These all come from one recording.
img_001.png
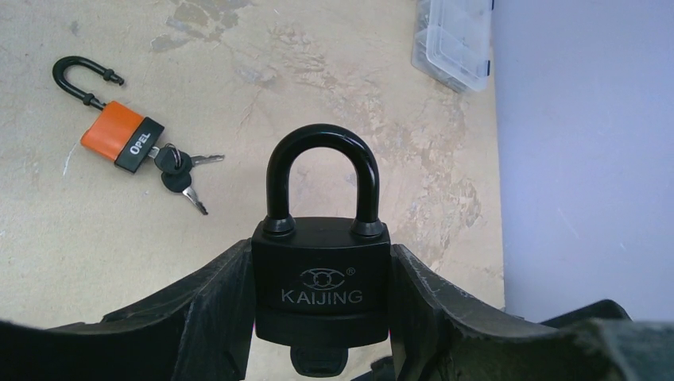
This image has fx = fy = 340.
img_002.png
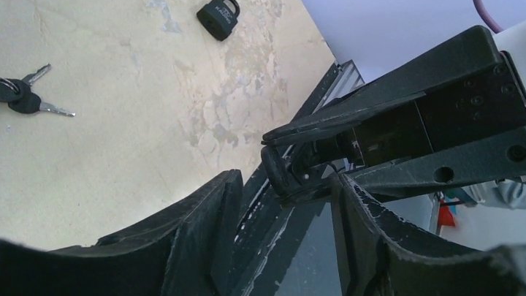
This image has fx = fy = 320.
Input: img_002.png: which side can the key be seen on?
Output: left
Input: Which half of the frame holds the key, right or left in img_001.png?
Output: left
